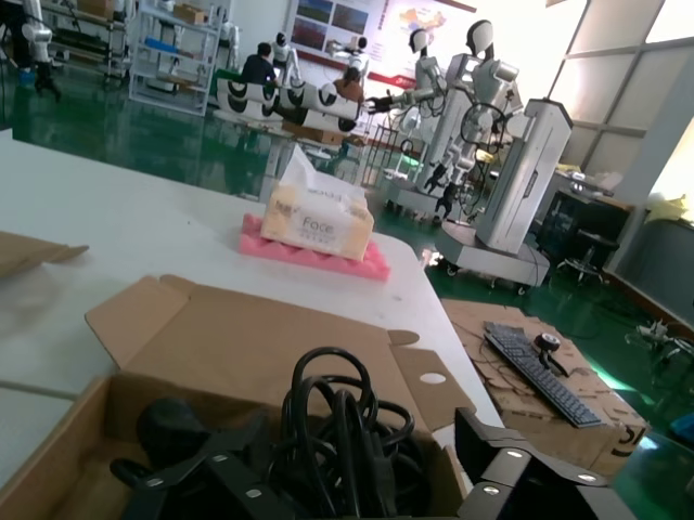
Query: How far is the spot at pixel (397, 197) located from the spot at pixel (450, 203) (metres)?
Result: 1.28 metres
Query: For the spot at pixel (464, 336) and the spot at pixel (435, 179), whose distance to the camera is larger?
Result: the spot at pixel (435, 179)
Query: Depth of the spot at pixel (35, 390) from the viewer (metres)?
Result: 0.31 metres
Query: So how far away from us is the spot at pixel (624, 25) in this picture (metres)?
Result: 4.55 metres
Query: Estimate the distance that separates the spot at pixel (435, 179) and the spot at pixel (669, 226). In metres, please.
Result: 1.81 metres
Query: Let me know the depth of the spot at pixel (669, 226). In metres, please.
Result: 3.08 metres
Query: which is nearer, the spot at pixel (450, 203) or the spot at pixel (397, 197)
Result: the spot at pixel (450, 203)
Query: Quick check: how far is the spot at pixel (35, 390) from the spot at pixel (464, 336) (metres)?
Result: 1.33 metres
